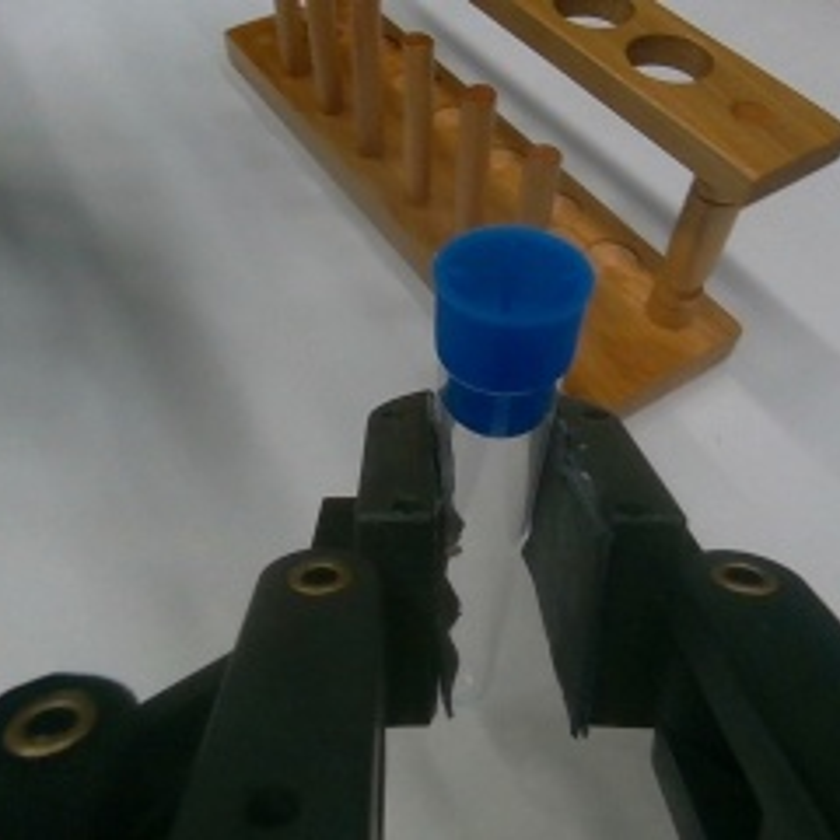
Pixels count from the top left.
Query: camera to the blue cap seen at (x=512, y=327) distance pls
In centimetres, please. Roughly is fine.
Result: Looks like 6 centimetres.
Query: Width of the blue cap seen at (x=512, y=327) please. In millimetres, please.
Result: 13 millimetres or so.
